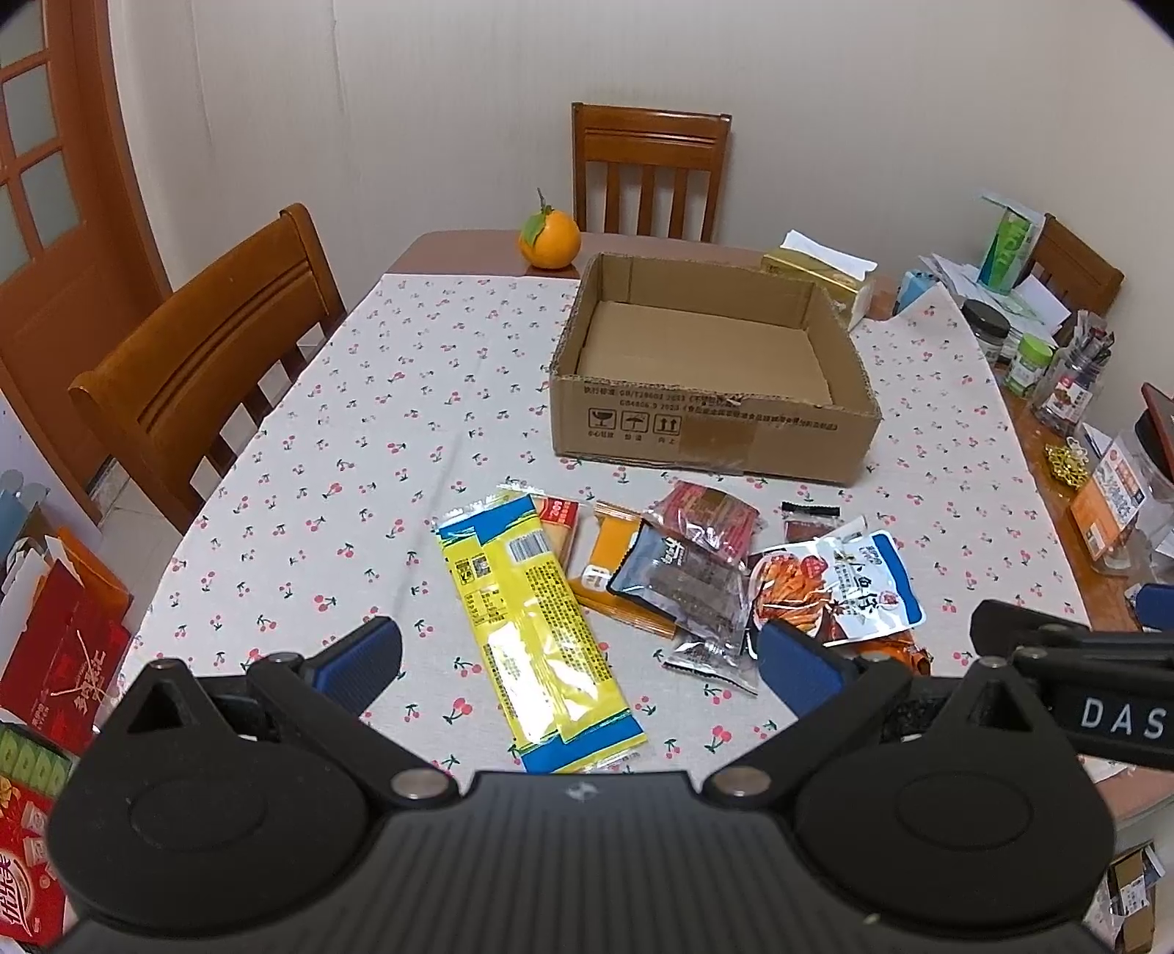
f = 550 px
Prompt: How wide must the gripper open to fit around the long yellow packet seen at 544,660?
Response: 2.4 inches

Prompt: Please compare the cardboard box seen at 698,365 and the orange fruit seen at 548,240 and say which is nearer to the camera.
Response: the cardboard box

